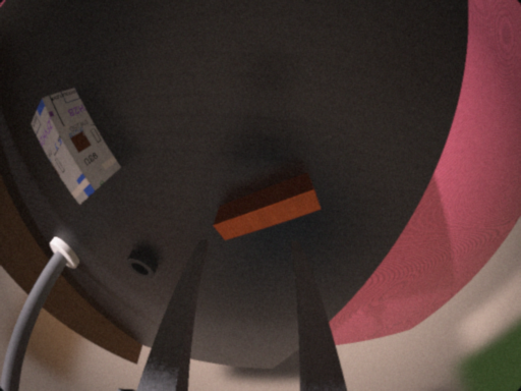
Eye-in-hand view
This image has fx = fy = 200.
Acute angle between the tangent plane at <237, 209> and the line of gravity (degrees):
0
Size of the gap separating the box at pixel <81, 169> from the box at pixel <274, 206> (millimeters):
120
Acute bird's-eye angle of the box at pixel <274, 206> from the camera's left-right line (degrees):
26
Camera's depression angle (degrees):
56
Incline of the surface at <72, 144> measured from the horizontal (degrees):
90
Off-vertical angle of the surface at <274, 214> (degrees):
90
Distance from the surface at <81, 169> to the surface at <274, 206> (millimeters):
183
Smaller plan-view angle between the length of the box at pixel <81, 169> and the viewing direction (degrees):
28
